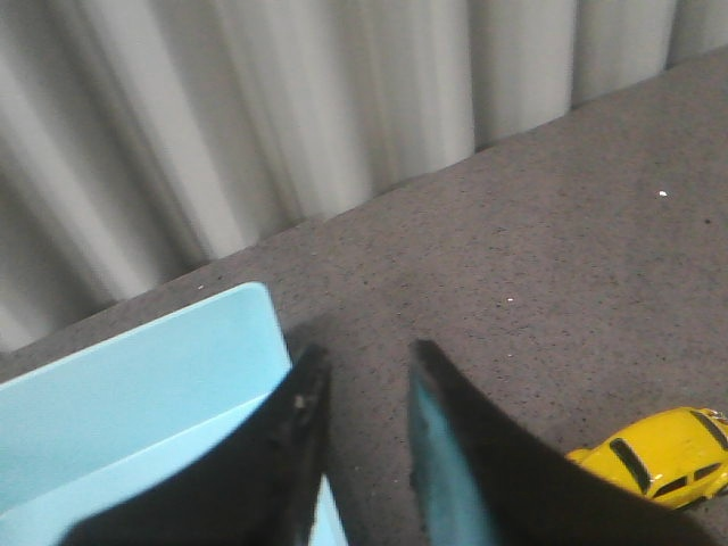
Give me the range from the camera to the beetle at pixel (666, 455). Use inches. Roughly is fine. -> 12 in.
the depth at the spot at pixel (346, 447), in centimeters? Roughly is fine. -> 38 cm.
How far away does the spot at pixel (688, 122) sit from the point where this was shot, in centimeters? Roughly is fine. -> 59 cm.
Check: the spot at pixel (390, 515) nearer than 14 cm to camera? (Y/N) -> N.
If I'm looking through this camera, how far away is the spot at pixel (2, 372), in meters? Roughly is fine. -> 0.49 m.
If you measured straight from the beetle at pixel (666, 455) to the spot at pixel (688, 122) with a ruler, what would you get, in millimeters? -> 417 mm.
